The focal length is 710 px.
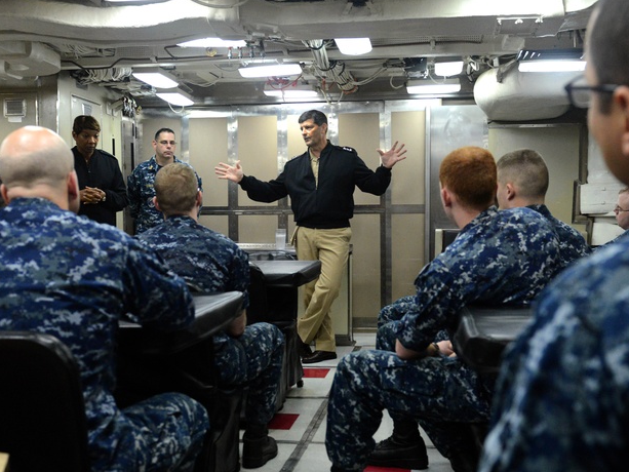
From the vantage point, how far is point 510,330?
1780 millimetres

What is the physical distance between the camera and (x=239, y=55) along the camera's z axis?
6.34 meters

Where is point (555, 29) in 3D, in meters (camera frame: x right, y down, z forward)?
(1.64, -1.41, 4.91)

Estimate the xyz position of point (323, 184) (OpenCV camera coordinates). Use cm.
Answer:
(8, -43, 601)

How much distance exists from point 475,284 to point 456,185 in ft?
1.54

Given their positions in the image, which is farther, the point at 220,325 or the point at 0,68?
the point at 0,68

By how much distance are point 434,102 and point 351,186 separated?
2.10 m

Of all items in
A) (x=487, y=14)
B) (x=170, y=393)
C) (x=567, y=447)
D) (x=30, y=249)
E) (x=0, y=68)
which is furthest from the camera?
(x=0, y=68)

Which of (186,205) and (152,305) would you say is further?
(186,205)

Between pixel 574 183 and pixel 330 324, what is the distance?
3.31m

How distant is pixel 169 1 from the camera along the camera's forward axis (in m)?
4.96

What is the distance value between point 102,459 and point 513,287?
135cm

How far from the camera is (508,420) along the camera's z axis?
70cm

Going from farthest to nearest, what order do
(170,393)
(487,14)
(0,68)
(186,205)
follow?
(0,68), (487,14), (186,205), (170,393)

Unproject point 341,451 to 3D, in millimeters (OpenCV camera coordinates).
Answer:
(96, 774, 2517)

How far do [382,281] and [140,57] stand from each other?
3.30 metres

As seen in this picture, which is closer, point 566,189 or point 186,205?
point 186,205

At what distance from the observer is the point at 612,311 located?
65 cm

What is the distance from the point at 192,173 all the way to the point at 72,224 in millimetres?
1427

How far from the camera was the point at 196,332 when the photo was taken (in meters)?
2.01

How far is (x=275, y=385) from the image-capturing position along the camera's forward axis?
3.38 metres

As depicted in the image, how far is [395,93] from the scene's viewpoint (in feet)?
25.1

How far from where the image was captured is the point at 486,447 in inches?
28.9
